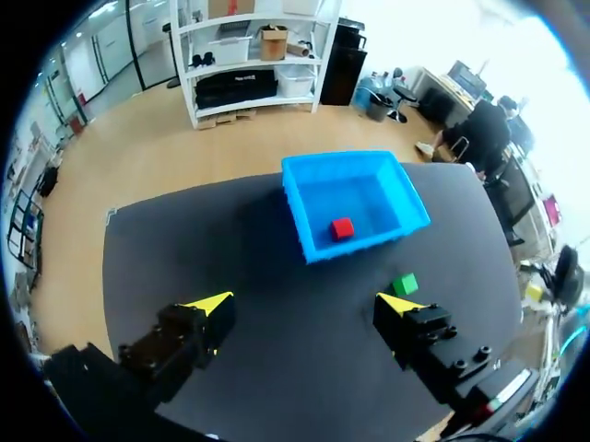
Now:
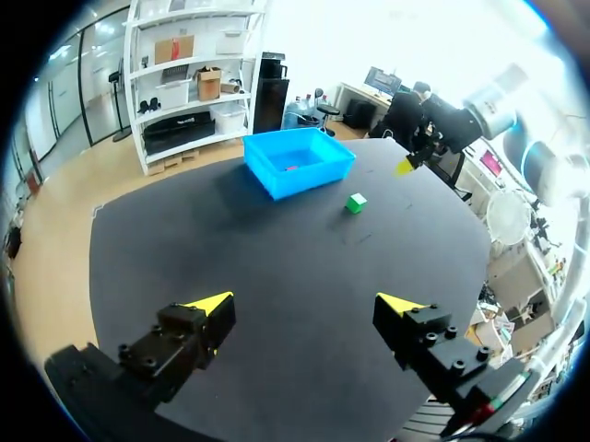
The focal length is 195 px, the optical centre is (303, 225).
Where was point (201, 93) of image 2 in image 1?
[263, 52]
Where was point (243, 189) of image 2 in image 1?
[273, 233]
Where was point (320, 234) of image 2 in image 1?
[345, 321]
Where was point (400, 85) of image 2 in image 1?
[484, 89]
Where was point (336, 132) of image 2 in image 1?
[409, 118]
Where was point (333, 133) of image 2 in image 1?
[405, 119]
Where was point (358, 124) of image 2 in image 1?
[433, 116]
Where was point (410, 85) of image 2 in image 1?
[494, 92]
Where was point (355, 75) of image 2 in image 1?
[439, 64]
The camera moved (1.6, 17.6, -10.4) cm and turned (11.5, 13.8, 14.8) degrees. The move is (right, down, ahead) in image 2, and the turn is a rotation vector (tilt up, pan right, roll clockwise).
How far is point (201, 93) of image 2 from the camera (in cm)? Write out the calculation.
Same point in image 1: (263, 52)
Lens distortion: too large to triangulate
Depth by eye ≈ 112.5 cm
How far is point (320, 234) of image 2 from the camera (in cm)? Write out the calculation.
Same point in image 1: (345, 321)
Lens distortion: too large to triangulate
Depth by eye ≈ 36.0 cm
